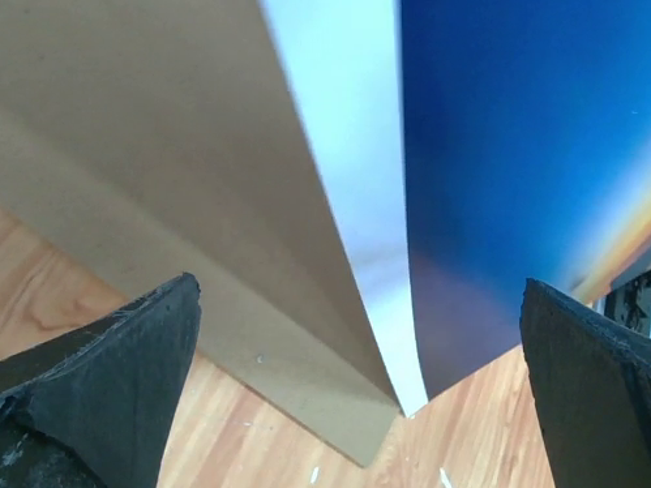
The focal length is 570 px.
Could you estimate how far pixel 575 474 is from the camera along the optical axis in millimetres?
109

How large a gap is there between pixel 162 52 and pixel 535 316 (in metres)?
0.23

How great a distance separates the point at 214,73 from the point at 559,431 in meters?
0.24

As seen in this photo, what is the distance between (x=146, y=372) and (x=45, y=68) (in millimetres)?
194

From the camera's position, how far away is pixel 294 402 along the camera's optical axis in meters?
0.30

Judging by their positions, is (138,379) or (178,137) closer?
(138,379)

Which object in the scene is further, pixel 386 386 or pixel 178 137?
pixel 386 386

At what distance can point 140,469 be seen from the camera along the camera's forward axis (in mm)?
114

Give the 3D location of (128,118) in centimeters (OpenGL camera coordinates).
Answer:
(-9.3, 6.0, -27.1)

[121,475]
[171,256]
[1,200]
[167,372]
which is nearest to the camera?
[121,475]

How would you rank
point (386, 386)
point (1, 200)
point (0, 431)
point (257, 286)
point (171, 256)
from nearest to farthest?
point (0, 431) → point (1, 200) → point (171, 256) → point (257, 286) → point (386, 386)

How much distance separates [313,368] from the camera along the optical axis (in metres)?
0.31

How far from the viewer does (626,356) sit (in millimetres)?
90

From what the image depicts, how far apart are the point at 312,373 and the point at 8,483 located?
243 millimetres

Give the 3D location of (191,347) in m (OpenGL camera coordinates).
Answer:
(-0.034, -0.026, -0.147)

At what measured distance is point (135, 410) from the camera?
11.1 centimetres

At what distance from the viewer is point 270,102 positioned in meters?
0.31

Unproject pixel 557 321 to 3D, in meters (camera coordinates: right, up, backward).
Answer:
(0.050, -0.017, -0.118)

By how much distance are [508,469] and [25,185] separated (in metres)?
0.35

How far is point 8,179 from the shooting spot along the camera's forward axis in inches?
9.59

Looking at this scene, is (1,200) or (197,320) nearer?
(197,320)

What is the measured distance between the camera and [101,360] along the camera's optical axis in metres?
0.10

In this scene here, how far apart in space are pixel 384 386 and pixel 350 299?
5.7 cm
